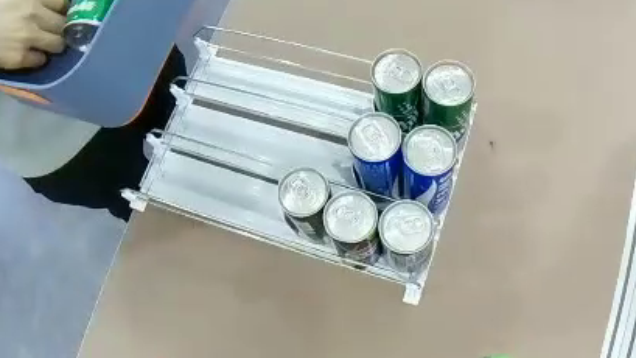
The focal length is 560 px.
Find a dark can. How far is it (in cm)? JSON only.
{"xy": [395, 67], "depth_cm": 54.9}
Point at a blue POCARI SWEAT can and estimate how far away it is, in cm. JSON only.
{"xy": [375, 133], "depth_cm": 52.8}
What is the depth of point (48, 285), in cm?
164.9
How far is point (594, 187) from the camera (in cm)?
62.5
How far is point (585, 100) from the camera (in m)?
0.661
